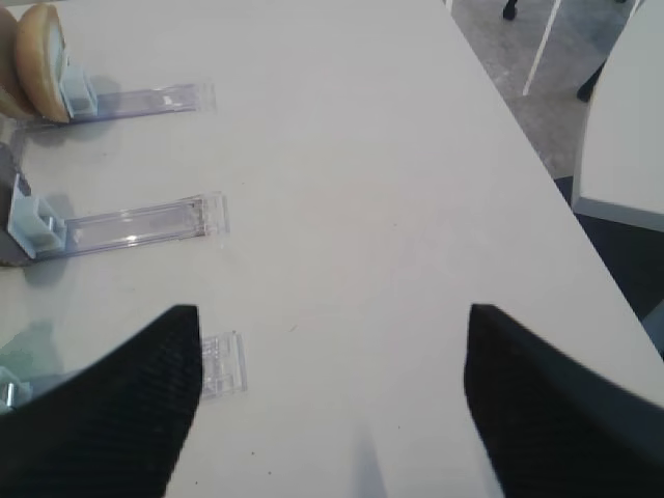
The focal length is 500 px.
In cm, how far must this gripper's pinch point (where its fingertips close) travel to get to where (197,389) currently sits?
3.4

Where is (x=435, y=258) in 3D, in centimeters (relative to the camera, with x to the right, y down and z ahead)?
(7.5, 1.9, 38.0)

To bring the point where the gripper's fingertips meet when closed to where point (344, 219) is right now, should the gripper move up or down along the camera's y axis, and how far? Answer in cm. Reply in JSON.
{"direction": "up", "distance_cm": 3.6}

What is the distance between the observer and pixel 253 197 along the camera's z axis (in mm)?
413

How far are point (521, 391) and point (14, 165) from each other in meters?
0.383

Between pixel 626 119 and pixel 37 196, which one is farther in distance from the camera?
pixel 626 119

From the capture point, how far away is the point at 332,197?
1.360 ft

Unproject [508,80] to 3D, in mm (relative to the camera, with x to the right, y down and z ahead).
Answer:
(635, -558, 1859)

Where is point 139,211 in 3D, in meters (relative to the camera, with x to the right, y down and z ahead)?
(-0.154, -0.017, 0.401)

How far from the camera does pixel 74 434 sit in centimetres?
6.7

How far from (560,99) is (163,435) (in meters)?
1.962

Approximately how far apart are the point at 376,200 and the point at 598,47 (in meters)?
2.001

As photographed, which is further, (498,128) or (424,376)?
(498,128)

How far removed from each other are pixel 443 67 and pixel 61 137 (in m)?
0.371

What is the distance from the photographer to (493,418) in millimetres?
105

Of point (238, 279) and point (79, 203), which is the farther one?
point (79, 203)

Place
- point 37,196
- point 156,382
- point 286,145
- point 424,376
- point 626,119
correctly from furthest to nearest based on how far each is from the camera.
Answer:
point 626,119 → point 286,145 → point 37,196 → point 424,376 → point 156,382

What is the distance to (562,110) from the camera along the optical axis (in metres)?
1.761

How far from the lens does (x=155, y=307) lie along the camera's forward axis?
350 mm

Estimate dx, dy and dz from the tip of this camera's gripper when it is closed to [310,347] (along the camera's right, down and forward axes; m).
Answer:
(-0.016, 0.050, 0.213)

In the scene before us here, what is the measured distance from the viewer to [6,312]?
1.138 feet

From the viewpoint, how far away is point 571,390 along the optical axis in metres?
0.080

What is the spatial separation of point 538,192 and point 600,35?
2009mm

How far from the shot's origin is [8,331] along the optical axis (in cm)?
33.9

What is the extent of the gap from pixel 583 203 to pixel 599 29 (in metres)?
1.933

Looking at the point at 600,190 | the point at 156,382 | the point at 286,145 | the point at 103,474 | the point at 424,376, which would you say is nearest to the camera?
the point at 103,474

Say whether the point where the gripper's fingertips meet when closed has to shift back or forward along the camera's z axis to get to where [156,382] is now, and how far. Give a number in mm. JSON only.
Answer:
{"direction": "back", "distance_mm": 28}
